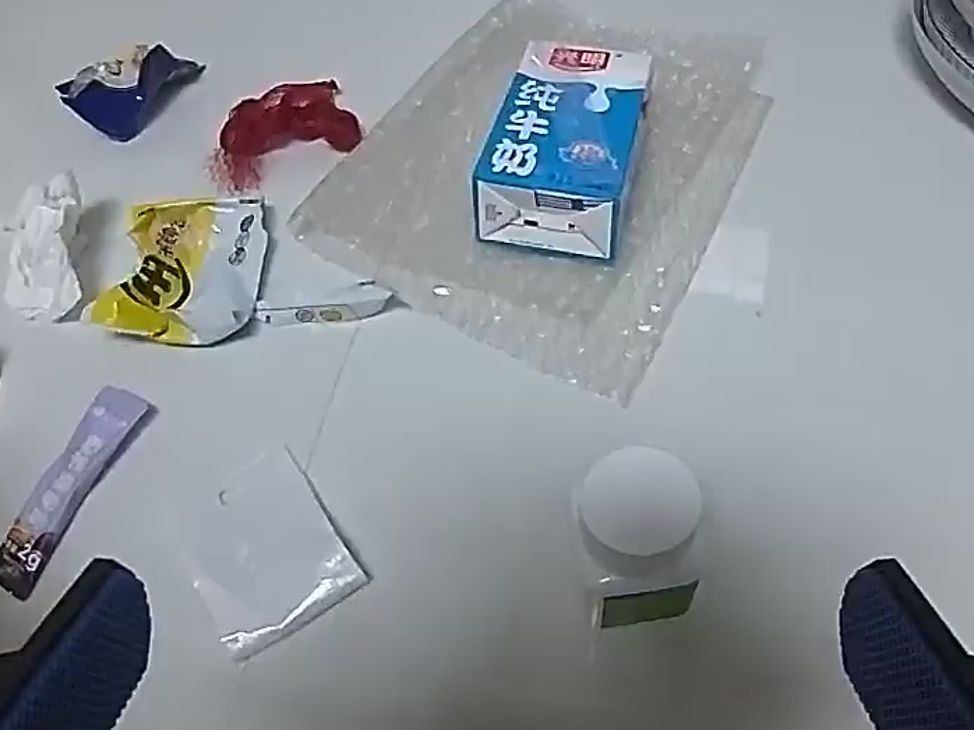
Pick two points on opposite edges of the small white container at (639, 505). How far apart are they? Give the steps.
Real span ~ 3.5 cm
Edge pixels: (581, 545), (699, 524)
Span in the image = sqrt((699 - 581)**2 + (545 - 524)**2) = 120 px
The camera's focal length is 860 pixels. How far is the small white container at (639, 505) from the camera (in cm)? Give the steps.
Depth = focal length * real span / span in the image = 860 * 3.5 / 120 = 25.1 cm
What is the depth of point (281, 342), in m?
0.38
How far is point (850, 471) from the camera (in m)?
0.32
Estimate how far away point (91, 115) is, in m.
0.46
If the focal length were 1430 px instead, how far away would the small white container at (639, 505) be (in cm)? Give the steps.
Depth = focal length * real span / span in the image = 1430 * 3.5 / 120 = 41.7 cm
